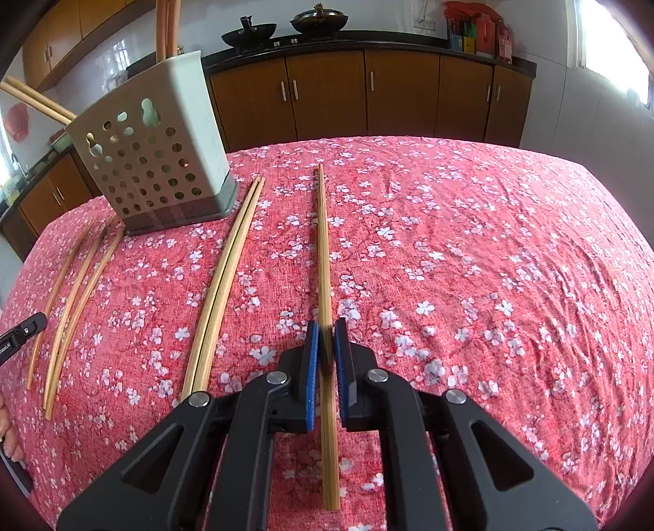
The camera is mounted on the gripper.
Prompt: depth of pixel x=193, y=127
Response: 141 mm

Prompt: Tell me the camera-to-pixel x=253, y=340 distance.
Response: 130 mm

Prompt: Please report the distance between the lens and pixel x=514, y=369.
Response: 101 mm

